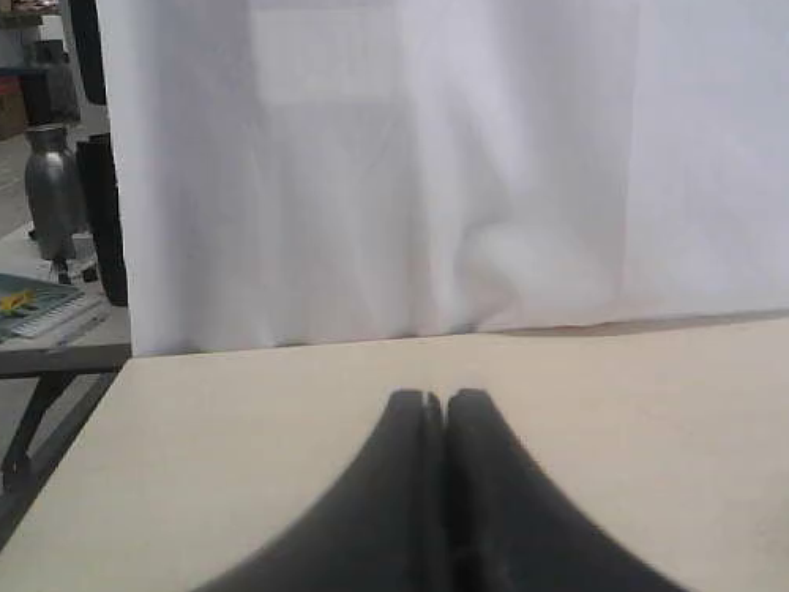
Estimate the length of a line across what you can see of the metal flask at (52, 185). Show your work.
Real span ≈ 15.4 cm
Edge pixels: (40, 126), (68, 258)
Apparent span = √((68 − 40)² + (258 − 126)²) = 135 px
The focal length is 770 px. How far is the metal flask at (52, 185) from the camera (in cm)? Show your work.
Depth = focal length × real span ÷ apparent span = 770 × 15.4 ÷ 135 = 87.8 cm
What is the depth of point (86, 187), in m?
0.796
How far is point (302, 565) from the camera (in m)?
0.068
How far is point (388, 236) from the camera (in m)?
0.667
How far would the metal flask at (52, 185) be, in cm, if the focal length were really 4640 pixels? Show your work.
Depth = focal length × real span ÷ apparent span = 4640 × 15.4 ÷ 135 = 529.3 cm
